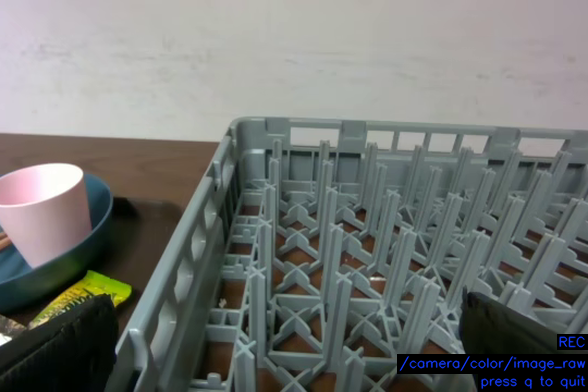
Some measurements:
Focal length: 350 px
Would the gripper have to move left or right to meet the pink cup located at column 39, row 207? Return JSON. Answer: {"result": "left"}
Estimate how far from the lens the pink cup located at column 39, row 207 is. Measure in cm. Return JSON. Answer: {"result_cm": 28.5}
